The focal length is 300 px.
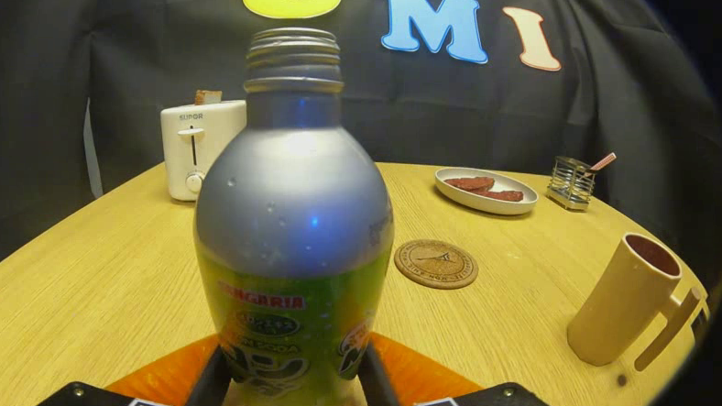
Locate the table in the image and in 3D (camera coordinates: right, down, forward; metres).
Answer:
[87,289], at (-0.255, 0.094, 0.186)

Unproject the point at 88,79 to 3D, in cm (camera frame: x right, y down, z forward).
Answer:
(-70.1, -41.6, 49.1)

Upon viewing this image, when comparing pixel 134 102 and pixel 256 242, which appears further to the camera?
pixel 134 102

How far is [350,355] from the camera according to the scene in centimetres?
9.9

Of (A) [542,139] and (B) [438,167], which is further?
(A) [542,139]

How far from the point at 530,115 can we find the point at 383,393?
1032mm

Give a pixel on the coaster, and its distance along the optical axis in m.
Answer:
[435, 263], 0.304 m

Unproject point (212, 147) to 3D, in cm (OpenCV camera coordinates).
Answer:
(-19.3, -8.9, 35.7)

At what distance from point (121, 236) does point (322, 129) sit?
1.157 ft

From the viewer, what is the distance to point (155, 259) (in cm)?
25.3

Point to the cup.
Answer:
(626, 301)

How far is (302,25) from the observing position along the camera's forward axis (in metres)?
0.64

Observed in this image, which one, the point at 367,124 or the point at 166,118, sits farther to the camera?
the point at 367,124

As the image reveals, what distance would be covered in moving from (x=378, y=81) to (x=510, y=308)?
0.69 m

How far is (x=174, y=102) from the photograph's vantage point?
0.62 m

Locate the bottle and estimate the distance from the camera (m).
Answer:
[293,244], 0.070 m

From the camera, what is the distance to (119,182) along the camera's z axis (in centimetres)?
65.2

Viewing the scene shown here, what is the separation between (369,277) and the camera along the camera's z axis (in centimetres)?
8.5

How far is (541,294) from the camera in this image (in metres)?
0.26

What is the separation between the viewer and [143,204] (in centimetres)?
37.3

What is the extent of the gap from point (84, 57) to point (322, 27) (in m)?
0.66
